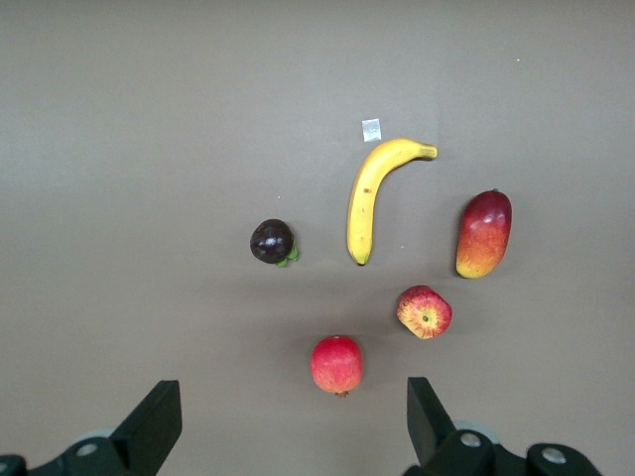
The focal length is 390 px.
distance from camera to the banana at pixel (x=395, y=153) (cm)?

Around 50 centimetres.

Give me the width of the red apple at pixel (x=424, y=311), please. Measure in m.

The red apple at pixel (x=424, y=311): about 0.07 metres.

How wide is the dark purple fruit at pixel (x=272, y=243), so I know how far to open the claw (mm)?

It's about 59 millimetres across.

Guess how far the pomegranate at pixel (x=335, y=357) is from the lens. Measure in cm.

About 52 centimetres.

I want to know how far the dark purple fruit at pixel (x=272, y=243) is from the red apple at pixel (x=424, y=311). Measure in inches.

Close to 9 inches.

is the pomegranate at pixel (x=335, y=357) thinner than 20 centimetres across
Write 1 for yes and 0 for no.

1

